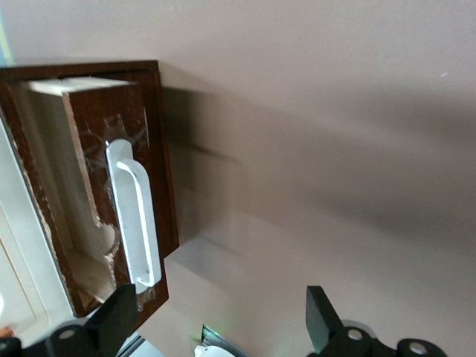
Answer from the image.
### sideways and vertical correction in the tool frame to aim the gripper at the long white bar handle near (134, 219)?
Shift 113 millimetres left and 21 millimetres down.

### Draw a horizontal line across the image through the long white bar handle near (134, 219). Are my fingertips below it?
Yes.

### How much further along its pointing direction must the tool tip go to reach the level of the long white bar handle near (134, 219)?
179 millimetres from the fingertips.

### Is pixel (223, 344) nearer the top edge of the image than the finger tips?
No.

